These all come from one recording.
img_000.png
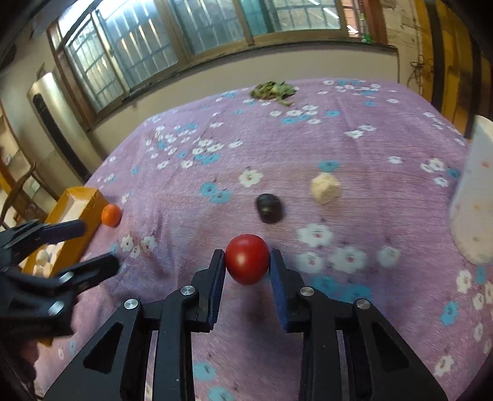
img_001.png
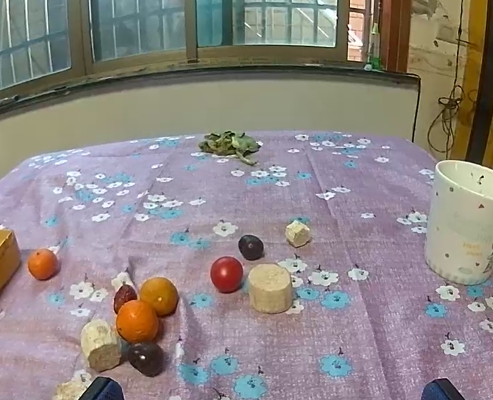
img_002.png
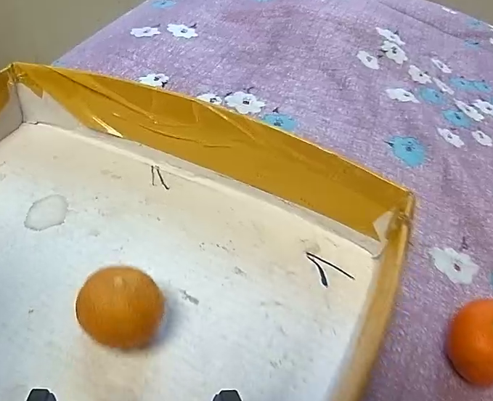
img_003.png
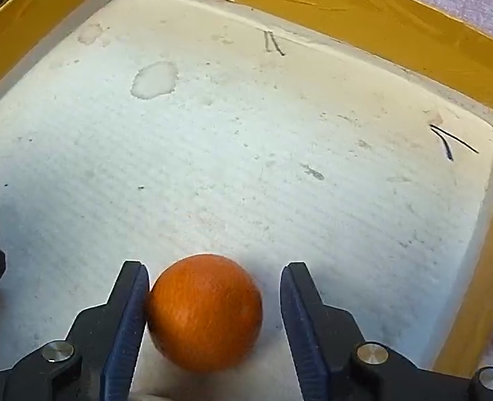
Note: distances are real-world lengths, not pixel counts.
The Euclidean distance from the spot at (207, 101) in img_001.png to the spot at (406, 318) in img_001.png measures 1227mm.
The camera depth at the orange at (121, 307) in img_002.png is 145mm.
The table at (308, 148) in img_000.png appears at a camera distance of 221mm.
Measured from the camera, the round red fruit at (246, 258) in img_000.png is 107mm away.
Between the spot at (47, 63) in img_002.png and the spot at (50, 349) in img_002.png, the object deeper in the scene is the spot at (47, 63) in img_002.png.
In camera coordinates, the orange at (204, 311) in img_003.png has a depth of 107mm.
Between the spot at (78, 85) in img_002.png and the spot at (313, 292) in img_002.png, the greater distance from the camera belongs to the spot at (78, 85) in img_002.png.
